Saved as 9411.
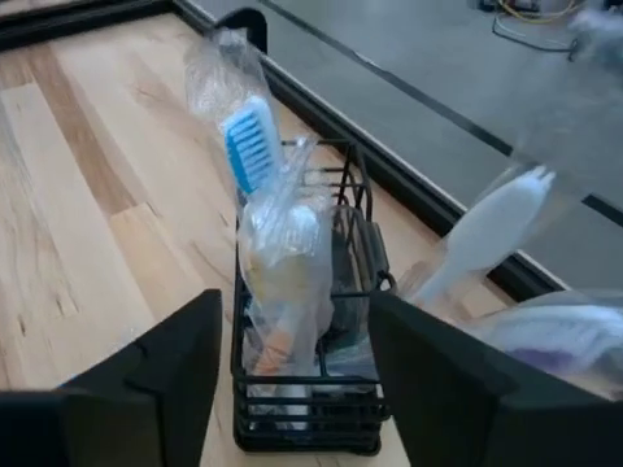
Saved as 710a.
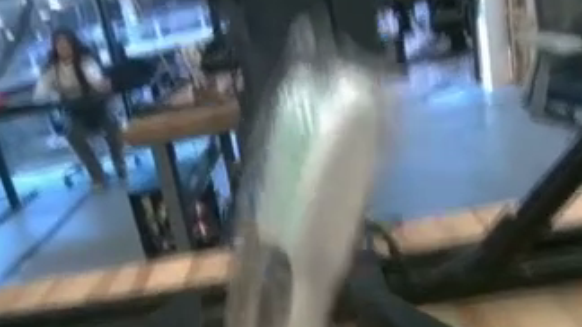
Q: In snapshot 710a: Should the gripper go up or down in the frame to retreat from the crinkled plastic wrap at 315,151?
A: down
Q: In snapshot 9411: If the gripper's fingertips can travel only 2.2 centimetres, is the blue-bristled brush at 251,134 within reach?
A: No
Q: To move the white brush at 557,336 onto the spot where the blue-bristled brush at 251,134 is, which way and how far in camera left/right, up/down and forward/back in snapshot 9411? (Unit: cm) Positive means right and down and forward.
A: (-6.6, -5.2, +4.0)
